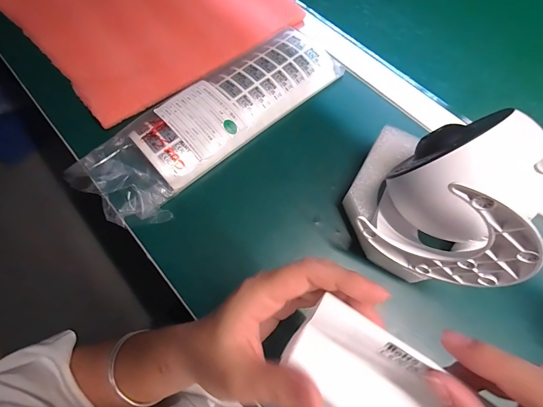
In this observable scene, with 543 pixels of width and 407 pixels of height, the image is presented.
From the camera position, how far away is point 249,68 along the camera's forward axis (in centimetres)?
38.4

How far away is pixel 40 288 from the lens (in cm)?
161.4

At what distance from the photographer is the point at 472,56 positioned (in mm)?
427

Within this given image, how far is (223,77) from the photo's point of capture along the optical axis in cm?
38.5

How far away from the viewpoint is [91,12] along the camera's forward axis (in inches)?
18.16

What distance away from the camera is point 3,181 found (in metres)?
1.256

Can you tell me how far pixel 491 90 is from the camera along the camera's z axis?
0.397 metres

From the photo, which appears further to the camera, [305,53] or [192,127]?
[305,53]

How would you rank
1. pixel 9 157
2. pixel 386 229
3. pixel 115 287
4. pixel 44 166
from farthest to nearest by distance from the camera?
1. pixel 115 287
2. pixel 44 166
3. pixel 9 157
4. pixel 386 229

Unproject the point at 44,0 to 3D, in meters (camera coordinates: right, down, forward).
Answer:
(-0.356, -0.318, 0.457)

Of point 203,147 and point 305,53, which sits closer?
point 203,147

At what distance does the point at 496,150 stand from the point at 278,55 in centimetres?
27.7

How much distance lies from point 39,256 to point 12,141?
725mm

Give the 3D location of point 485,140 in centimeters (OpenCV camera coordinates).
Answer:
(15.0, -4.4, 21.7)

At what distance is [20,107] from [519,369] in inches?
52.72

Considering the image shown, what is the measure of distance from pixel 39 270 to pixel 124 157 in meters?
1.691

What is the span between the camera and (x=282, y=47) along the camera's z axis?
0.403 m

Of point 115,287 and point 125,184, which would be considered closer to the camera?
point 125,184

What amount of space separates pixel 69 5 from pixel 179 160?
35.2cm

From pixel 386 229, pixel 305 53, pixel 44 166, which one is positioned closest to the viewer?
pixel 386 229

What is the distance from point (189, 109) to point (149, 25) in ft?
0.770

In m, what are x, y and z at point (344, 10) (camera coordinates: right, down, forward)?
(0.114, -0.303, 0.473)

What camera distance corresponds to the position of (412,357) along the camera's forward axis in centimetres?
15.8
